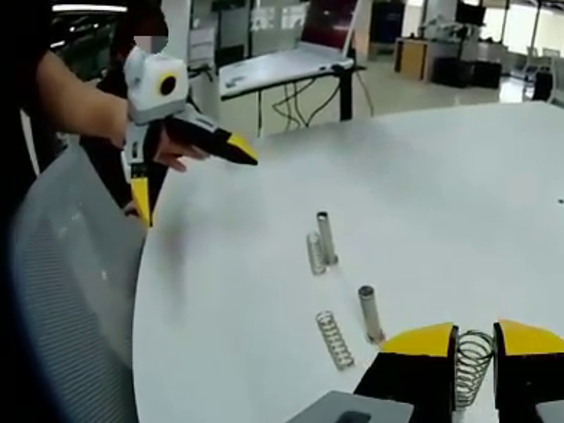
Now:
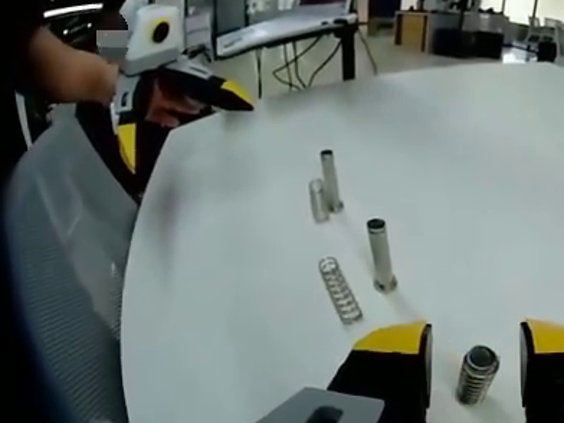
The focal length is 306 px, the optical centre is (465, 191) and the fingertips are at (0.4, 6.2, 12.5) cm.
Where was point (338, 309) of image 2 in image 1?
[334, 357]
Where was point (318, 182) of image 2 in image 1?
[315, 235]
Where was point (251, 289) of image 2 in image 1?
[255, 333]
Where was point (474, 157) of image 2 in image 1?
[461, 211]
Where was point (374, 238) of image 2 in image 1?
[365, 303]
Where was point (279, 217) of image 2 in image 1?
[280, 267]
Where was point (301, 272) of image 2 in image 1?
[299, 322]
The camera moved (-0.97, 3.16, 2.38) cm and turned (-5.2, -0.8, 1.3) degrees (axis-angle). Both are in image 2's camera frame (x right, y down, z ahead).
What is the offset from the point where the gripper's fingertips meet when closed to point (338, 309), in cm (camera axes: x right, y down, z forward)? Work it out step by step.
Match in image 1: (334, 357)
Lens distortion: too large to triangulate
Estimated depth ≈ 17.9 cm
Right of the camera ≈ -8.4 cm
Down from the camera ≈ 7.8 cm
From the fingertips = (right, down, depth) - fingertips = (-8.4, 7.8, 17.9) - (0.4, 6.2, 12.5) = (-8.8, 1.6, 5.4) cm
Between the fingers? no
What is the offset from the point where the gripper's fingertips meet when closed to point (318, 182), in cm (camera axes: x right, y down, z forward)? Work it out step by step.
Match in image 1: (315, 235)
Lens distortion: too large to triangulate
Estimated depth ≈ 28.2 cm
Right of the camera ≈ -14.8 cm
Down from the camera ≈ -1.0 cm
From the fingertips = (right, down, depth) - fingertips = (-14.8, -1.0, 28.2) - (0.4, 6.2, 12.5) = (-15.2, -7.2, 15.7) cm
Between the fingers? no
